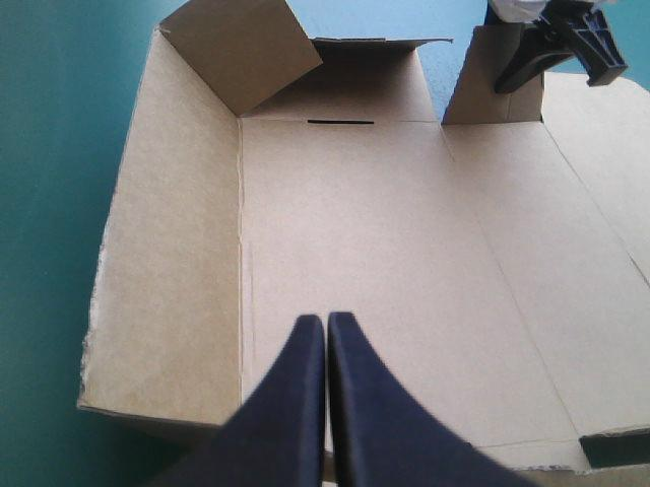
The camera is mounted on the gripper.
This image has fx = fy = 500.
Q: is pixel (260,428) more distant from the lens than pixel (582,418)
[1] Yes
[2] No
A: 2
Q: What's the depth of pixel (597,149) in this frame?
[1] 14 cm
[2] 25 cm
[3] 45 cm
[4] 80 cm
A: 3
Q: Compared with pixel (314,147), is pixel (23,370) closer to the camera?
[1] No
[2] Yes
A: 2
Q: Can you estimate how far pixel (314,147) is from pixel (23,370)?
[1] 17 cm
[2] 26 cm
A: 2
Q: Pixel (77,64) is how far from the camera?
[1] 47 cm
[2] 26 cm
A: 1
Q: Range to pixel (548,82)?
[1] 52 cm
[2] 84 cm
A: 1
